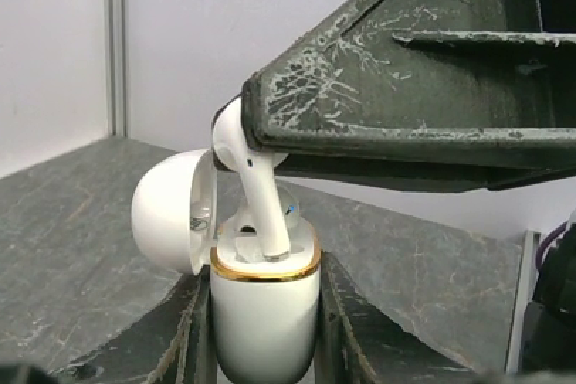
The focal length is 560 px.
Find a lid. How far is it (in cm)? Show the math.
Position in the image: (175, 196)
Endpoints: (174, 156), (174, 269)
Apparent size = 269 - 156 = 113 px
True size ≈ 2.3 cm
Depth = focal length × true size / apparent size = 560 × 2.3 / 113 = 11.4 cm
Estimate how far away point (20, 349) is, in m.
0.49
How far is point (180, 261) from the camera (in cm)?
10.8
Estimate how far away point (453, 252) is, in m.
0.73
